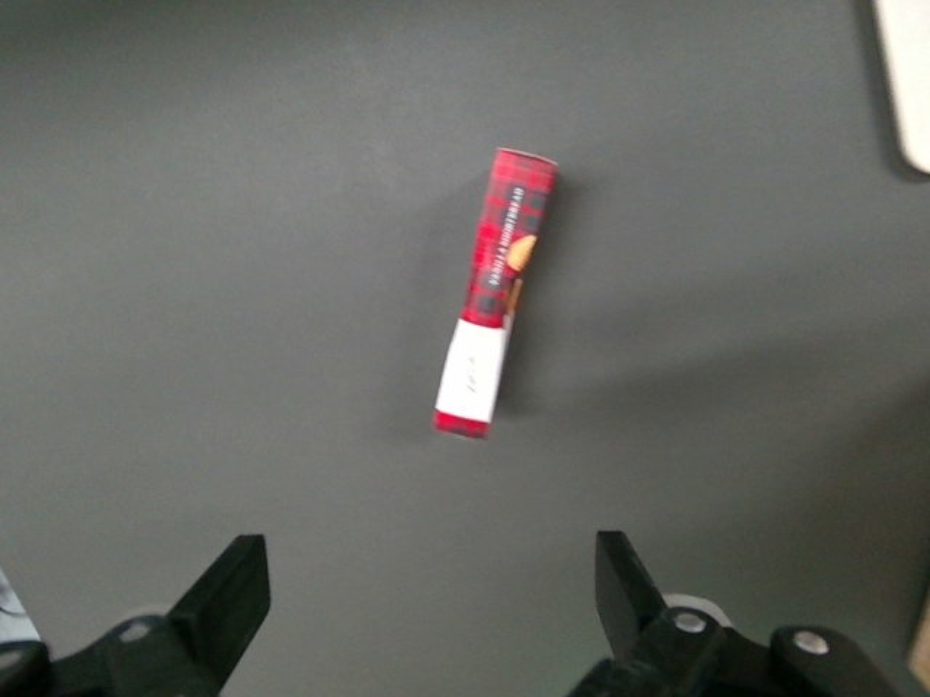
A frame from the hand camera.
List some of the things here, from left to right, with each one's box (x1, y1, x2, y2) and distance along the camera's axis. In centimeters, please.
red snack box: [434, 148, 557, 439], 37.4 cm
white printed paper: [436, 319, 510, 423], 41.4 cm

